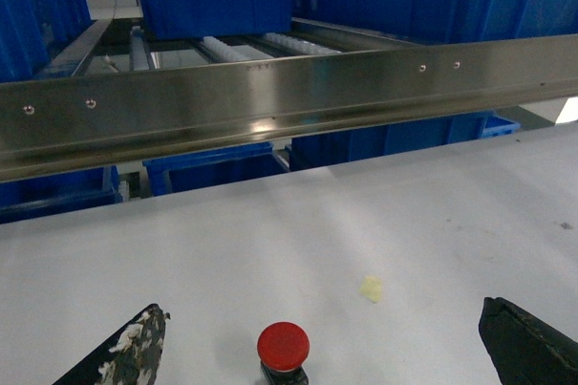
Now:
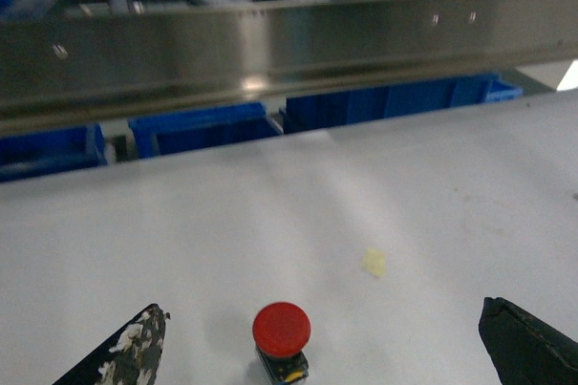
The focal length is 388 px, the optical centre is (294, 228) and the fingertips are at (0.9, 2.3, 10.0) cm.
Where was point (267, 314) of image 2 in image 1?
[270, 333]
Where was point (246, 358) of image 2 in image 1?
[252, 376]
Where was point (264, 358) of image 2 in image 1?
[267, 374]
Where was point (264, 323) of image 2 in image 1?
[267, 340]
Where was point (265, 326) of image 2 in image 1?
[268, 343]
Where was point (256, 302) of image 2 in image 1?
[261, 324]
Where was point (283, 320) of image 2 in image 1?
[284, 338]
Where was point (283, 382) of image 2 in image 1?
out of view
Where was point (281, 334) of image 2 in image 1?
[282, 351]
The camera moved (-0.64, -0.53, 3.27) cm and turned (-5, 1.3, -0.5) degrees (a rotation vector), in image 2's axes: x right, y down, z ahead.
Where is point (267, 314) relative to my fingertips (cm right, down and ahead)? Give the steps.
In image 1: (270, 333)
Lens distortion: small
With the camera's turn undone = (270, 333) rotated by (5, -1.3, 0.5) degrees = (261, 297)
Parallax in y = 297 - 314 = -17 px
Pixels from centre = 297 - 228 = 69 px
Depth = (focal length · move down - pixels from centre · move ahead) / parallax = (388 · (-0.53) - 69 · 3.27) / (-17) = (-205.64 - 225.63) / (-17) = -431.27 / (-17) = 25.4 cm
Right of the camera = (x - centre x) · depth / focal length = (267 - 294) · 25.4 / 388 = -1.8 cm
Down from the camera = (y - centre y) · depth / focal length = (314 - 228) · 25.4 / 388 = 5.6 cm
Offset = (right, down, depth) - fingertips = (-1.8, 5.6, 25.4) - (0.9, 2.3, 10.0) = (-2.7, 3.3, 15.4) cm
If I closed now, would that point be between the fingertips? no
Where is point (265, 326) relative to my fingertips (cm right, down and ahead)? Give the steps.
In image 1: (268, 343)
Lens distortion: small
With the camera's turn undone = (268, 343) rotated by (5, -1.3, 0.5) degrees = (259, 307)
Parallax in y = 307 - 326 = -19 px
Pixels from centre = 307 - 228 = 79 px
Depth = (focal length · move down - pixels from centre · move ahead) / parallax = (388 · (-0.53) - 79 · 3.27) / (-19) = (-205.64 - 258.33) / (-19) = -463.97 / (-19) = 24.4 cm
Right of the camera = (x - centre x) · depth / focal length = (265 - 294) · 24.4 / 388 = -1.8 cm
Down from the camera = (y - centre y) · depth / focal length = (326 - 228) · 24.4 / 388 = 6.2 cm
Offset = (right, down, depth) - fingertips = (-1.8, 6.2, 24.4) - (0.9, 2.3, 10.0) = (-2.7, 3.9, 14.4) cm
If I closed now, would that point be between the fingertips? no
